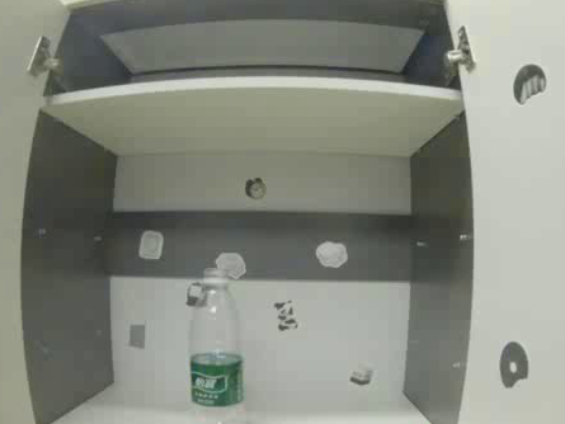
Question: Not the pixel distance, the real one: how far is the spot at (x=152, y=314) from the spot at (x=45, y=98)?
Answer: Roughly 40.3 cm

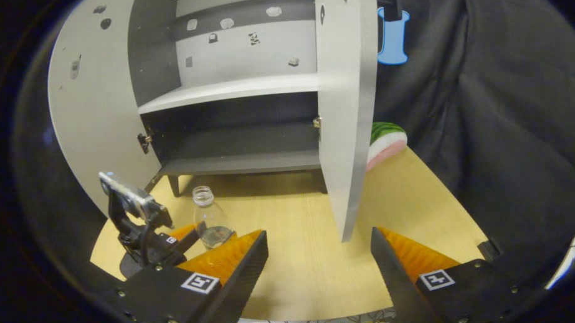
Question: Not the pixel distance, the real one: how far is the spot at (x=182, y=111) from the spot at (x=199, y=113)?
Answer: Roughly 7.2 cm

